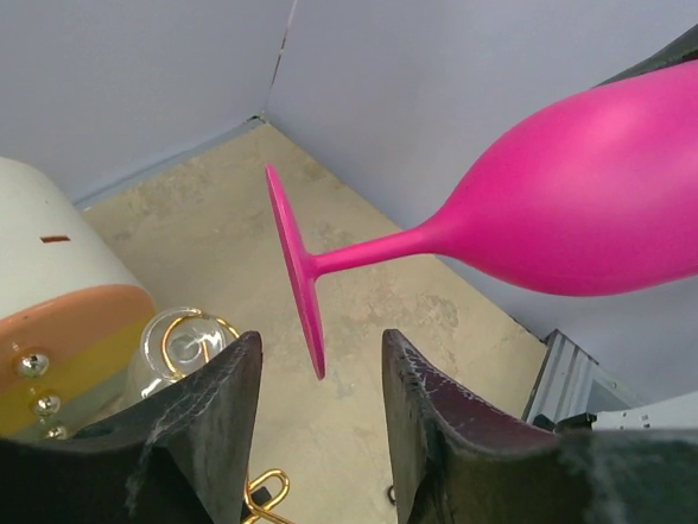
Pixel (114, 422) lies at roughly 7.7 centimeters from the camera.
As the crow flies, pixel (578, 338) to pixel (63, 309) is 84.4 centimeters.
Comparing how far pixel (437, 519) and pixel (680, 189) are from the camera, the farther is pixel (680, 189).
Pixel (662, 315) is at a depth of 76.0 centimeters.
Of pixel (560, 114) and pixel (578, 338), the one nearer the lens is pixel (560, 114).
